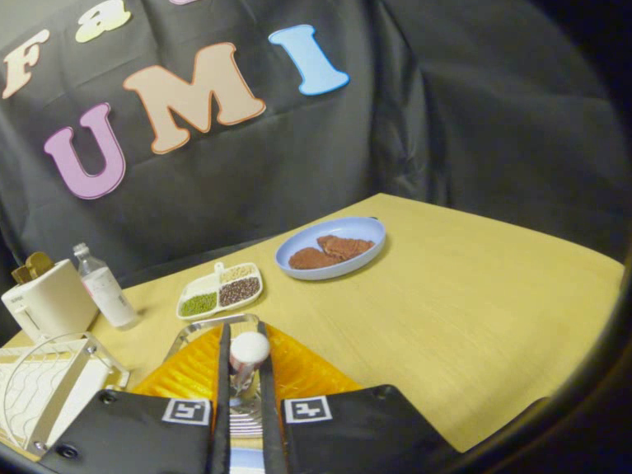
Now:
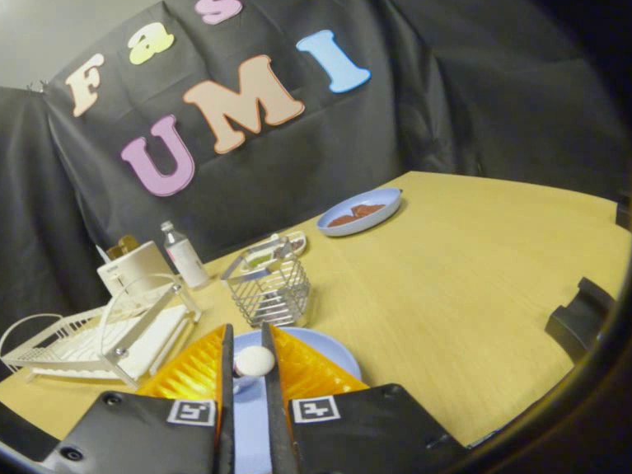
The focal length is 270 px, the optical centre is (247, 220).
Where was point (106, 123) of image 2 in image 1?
[33, 108]
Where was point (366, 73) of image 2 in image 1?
[343, 78]
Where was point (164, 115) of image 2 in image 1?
[98, 103]
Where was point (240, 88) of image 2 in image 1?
[193, 78]
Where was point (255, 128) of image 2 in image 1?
[204, 126]
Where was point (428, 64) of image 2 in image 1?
[413, 77]
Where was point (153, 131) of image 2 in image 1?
[83, 120]
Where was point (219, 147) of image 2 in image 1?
[157, 146]
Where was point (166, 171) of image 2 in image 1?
[93, 169]
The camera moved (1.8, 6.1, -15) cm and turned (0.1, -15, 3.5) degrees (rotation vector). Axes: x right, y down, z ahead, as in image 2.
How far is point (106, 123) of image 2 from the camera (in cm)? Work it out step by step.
Match in image 1: (33, 108)
Lens distortion: too large to triangulate
Depth by eye ≈ 101.8 cm
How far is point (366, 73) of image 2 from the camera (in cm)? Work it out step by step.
Match in image 1: (343, 78)
Lens distortion: too large to triangulate
Depth by eye ≈ 72.2 cm
